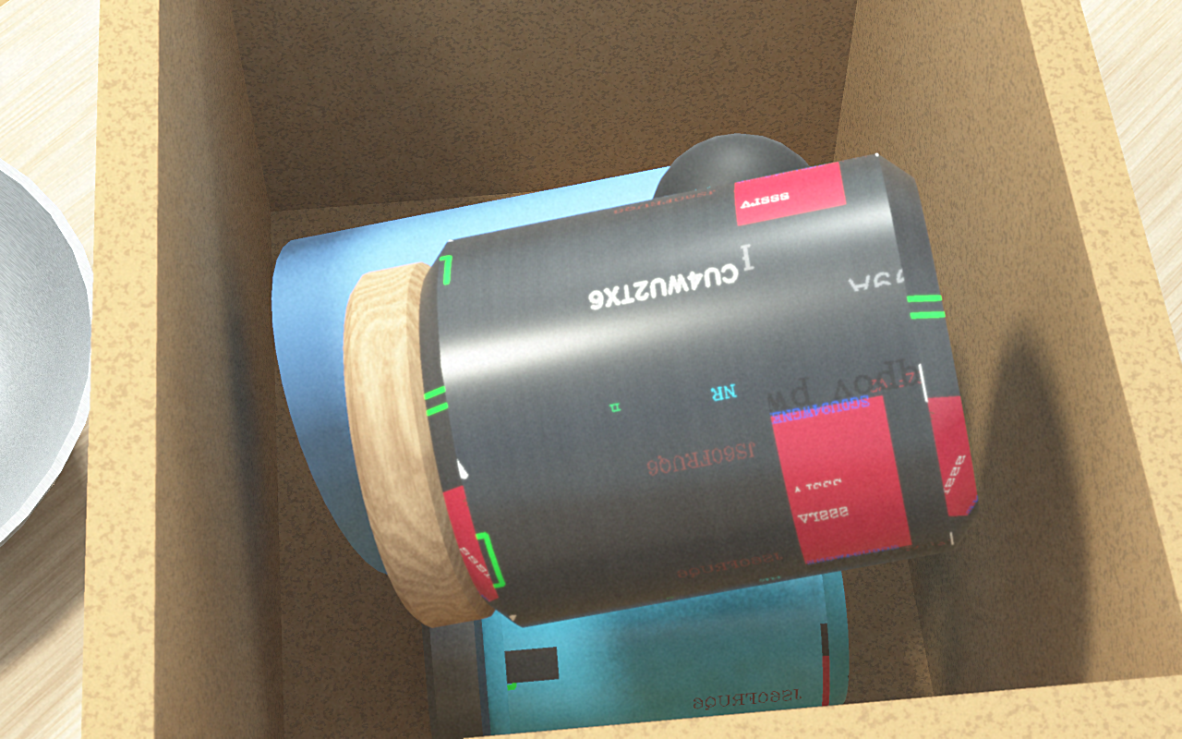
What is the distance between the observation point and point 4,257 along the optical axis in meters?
0.675

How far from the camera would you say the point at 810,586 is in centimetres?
57.2

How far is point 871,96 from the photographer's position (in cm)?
64.2

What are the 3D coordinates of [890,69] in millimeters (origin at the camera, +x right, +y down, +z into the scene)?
(80, -80, 611)

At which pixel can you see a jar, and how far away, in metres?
(660,400), 0.414 metres

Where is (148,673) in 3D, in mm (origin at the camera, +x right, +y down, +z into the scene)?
(-75, 52, 387)

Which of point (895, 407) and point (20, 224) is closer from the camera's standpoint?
point (895, 407)

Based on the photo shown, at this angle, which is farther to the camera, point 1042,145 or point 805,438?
point 1042,145

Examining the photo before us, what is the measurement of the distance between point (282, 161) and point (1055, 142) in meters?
0.302

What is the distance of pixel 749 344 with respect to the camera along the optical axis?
16.25 inches

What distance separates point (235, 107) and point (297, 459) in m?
0.107

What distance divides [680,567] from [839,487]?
0.035 meters

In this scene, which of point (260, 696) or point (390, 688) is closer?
point (260, 696)

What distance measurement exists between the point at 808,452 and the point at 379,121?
296 mm

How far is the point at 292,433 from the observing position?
2.183 ft

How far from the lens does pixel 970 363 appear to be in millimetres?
542

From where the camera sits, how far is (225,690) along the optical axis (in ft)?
1.603

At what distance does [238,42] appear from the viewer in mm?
642
